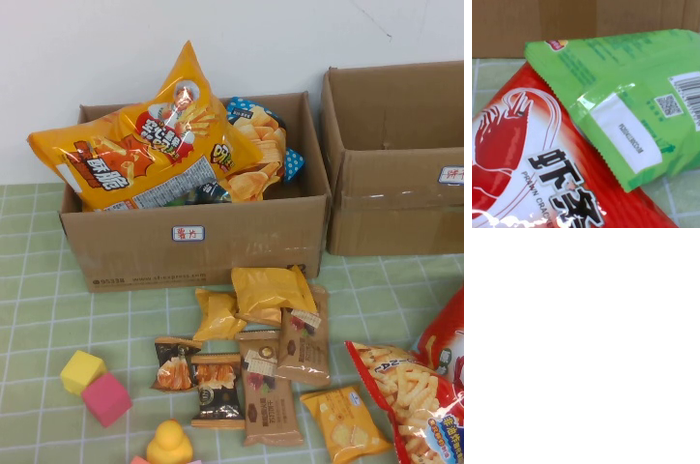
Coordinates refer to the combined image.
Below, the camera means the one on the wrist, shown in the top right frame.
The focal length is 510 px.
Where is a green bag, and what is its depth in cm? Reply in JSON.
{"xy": [675, 102], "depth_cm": 31.7}
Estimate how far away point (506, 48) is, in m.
0.491
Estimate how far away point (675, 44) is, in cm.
35.5
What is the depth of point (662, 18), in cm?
47.5
